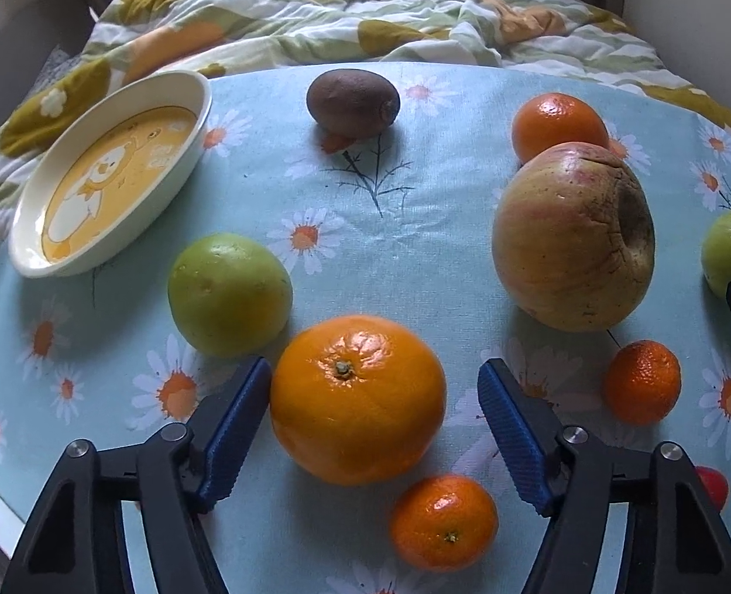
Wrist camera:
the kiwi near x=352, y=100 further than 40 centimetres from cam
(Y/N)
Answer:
N
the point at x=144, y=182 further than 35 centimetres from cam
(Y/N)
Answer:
N
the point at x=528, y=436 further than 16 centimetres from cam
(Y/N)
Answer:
N
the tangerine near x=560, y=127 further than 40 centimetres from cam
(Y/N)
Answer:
N
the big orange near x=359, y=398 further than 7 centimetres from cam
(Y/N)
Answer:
Y
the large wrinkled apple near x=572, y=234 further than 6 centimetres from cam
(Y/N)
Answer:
Y
